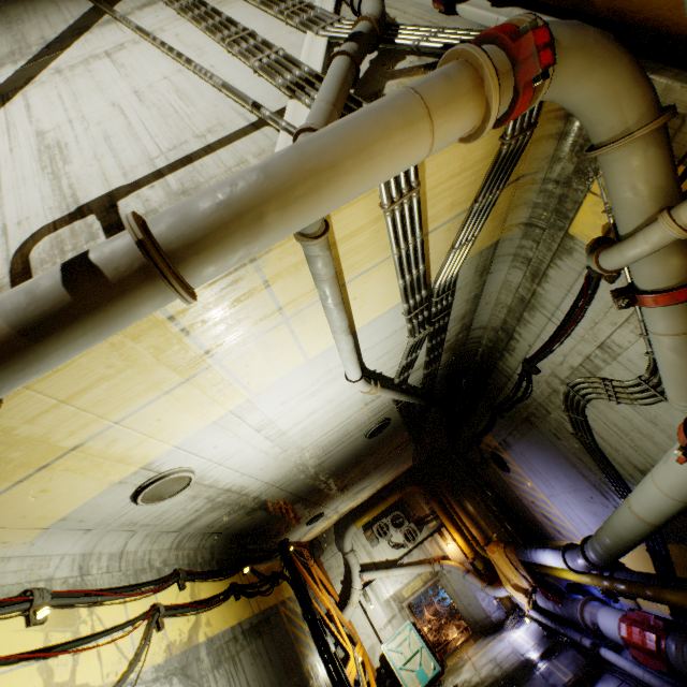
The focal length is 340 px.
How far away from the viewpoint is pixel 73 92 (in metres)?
4.71

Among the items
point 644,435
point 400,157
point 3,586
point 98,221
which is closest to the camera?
point 400,157

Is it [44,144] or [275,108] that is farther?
[44,144]

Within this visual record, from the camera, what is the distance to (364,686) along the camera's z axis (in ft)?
41.2

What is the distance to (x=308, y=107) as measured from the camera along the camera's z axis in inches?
133

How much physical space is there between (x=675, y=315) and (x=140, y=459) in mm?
6168

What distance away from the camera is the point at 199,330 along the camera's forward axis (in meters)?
3.29

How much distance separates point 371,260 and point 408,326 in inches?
71.3

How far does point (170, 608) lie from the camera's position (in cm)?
585

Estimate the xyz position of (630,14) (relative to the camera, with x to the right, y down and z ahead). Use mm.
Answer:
(2426, -2780, 2902)

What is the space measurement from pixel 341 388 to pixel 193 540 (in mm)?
4882

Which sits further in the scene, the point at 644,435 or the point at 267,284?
the point at 644,435

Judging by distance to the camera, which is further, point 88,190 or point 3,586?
point 3,586

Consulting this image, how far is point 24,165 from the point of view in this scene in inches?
154

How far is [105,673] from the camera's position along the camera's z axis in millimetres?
4305

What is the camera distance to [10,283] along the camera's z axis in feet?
9.55

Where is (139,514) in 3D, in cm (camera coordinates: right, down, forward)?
(-316, 265, 531)

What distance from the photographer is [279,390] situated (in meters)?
4.95

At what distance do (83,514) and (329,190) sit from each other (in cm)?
510

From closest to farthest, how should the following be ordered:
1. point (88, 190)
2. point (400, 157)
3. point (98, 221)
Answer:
point (400, 157) < point (98, 221) < point (88, 190)

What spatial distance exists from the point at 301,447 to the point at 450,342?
3919 millimetres

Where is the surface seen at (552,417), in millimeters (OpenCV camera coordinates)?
(4594, 1618, 7559)

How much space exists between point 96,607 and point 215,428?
2925 mm
